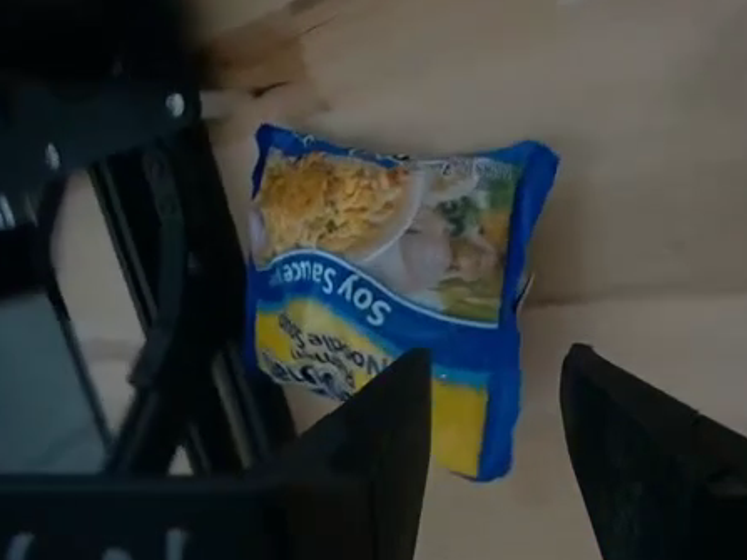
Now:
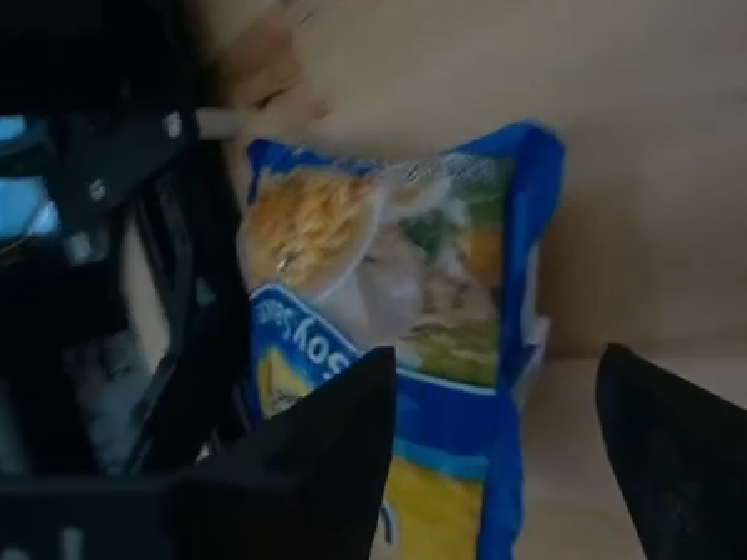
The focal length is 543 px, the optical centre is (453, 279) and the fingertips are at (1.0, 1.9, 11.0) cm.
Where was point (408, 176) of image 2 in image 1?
[444, 171]
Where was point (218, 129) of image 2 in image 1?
[214, 111]
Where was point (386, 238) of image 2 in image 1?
[426, 216]
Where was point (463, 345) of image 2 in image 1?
[476, 294]
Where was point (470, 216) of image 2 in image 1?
[489, 203]
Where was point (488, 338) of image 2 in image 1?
[494, 288]
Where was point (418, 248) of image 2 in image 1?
[450, 224]
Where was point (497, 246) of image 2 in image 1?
[506, 225]
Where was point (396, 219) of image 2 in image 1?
[435, 203]
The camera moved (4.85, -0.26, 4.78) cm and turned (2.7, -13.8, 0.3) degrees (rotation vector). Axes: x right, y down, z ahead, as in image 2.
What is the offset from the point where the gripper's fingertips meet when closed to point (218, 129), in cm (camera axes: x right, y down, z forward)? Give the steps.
In image 1: (214, 111)
Lens distortion: small
With the camera's turn undone = (214, 111) rotated by (-2.7, 13.8, -0.3) degrees = (359, 150)
Disparity in x = 359 - 218 = 141 px
Pixels from centre = 359 - 453 = -94 px
Depth = (focal length * move right - pixels from centre * move ahead) / disparity = (543 * 4.85 - (-94) * 4.78) / 141 = (2633.55 - (-449.32)) / 141 = 3082.87 / 141 = 21.9 cm
Right of the camera = (x - centre x) * depth / focal length = (218 - 453) * 21.9 / 543 = -9.5 cm
Down from the camera = (y - centre y) * depth / focal length = (129 - 279) * 21.9 / 543 = -6.0 cm
Offset = (right, down, depth) - fingertips = (-9.5, -6.0, 21.9) - (1.0, 1.9, 11.0) = (-10.5, -7.9, 10.9) cm
Between the fingers? no
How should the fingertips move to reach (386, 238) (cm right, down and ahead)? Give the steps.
In image 1: (426, 216)
Lens distortion: small
With the camera's turn undone = (426, 216) rotated by (-2.7, 13.8, -0.3) degrees = (558, 241)
Disparity in x = 558 - 386 = 172 px
Pixels from centre = 558 - 453 = 105 px
Depth = (focal length * move right - pixels from centre * move ahead) / disparity = (543 * 4.85 - 105 * 4.78) / 172 = (2633.55 - 501.9) / 172 = 2131.65 / 172 = 12.4 cm
Right of the camera = (x - centre x) * depth / focal length = (386 - 453) * 12.4 / 543 = -1.5 cm
Down from the camera = (y - centre y) * depth / focal length = (238 - 279) * 12.4 / 543 = -0.9 cm
Offset = (right, down, depth) - fingertips = (-1.5, -0.9, 12.4) - (1.0, 1.9, 11.0) = (-2.5, -2.8, 1.4) cm
Between the fingers? no
